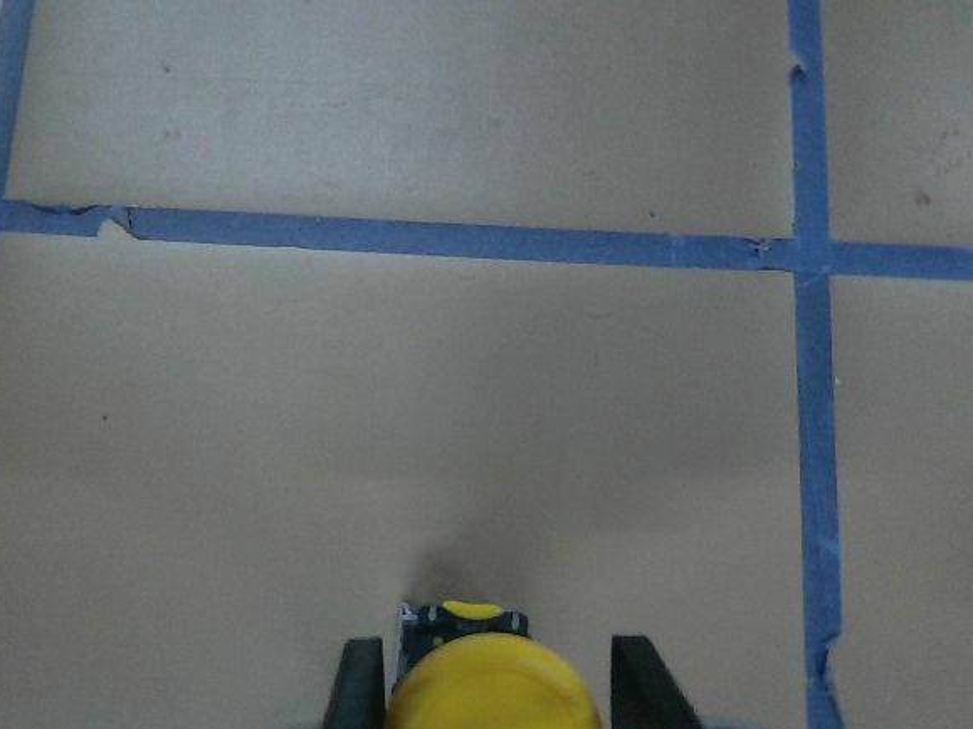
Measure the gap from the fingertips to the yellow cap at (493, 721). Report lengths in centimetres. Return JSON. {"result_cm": 1.9}
